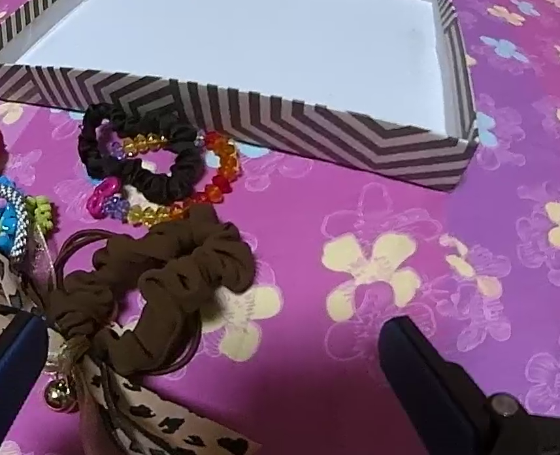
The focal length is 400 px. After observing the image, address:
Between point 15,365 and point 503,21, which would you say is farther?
point 503,21

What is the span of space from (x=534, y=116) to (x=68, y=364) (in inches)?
11.76

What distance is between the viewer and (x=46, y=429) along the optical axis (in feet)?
0.41

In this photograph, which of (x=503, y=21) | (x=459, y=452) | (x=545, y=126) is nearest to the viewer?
(x=459, y=452)

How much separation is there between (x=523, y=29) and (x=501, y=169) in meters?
0.21

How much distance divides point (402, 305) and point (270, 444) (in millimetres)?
76

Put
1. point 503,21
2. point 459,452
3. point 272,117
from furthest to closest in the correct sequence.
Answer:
point 503,21, point 272,117, point 459,452

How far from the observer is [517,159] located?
0.674 ft

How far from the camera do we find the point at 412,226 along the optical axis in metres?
0.18

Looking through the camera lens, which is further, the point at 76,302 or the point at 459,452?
the point at 76,302

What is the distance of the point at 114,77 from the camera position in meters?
0.18

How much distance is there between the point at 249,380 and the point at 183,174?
0.10 meters

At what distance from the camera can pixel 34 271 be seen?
0.15 m

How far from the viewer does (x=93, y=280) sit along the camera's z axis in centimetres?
14.1

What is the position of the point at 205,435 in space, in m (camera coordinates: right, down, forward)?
(-0.019, 0.061, 0.104)

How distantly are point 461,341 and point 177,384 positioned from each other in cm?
11.5

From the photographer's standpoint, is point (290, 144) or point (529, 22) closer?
point (290, 144)

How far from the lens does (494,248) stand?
0.17 m

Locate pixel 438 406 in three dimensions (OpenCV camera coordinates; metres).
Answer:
(0.037, 0.040, 0.080)

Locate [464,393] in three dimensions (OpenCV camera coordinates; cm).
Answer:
(4.2, 3.6, 7.6)

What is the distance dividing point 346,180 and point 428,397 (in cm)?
12.6

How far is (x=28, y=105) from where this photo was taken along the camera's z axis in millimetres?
222

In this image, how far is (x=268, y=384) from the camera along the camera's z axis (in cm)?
14.2
